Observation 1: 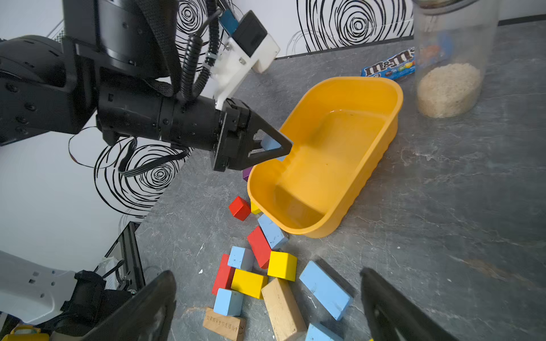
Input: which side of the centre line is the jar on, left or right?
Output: right
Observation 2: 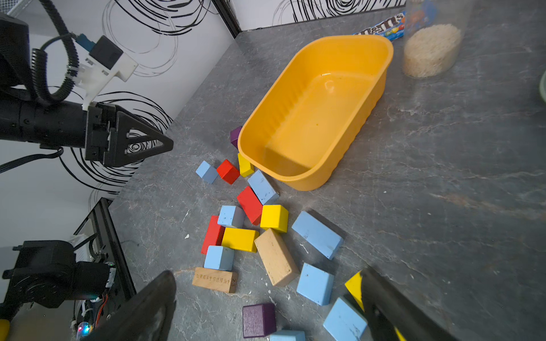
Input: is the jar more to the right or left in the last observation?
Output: right
